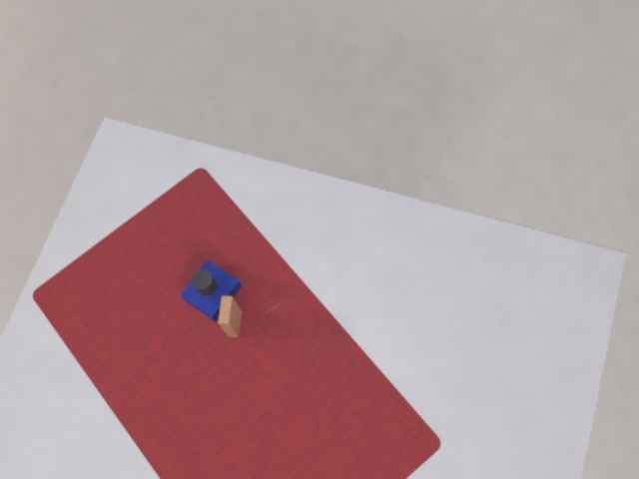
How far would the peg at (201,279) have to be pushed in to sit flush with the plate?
30 millimeters.

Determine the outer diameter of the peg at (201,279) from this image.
28 millimeters.

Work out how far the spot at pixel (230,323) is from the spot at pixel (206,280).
72 millimeters.

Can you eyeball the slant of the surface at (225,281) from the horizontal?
0 degrees.

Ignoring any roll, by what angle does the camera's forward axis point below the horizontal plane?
69 degrees.

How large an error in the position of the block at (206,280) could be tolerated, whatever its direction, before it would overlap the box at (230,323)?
9 millimeters.

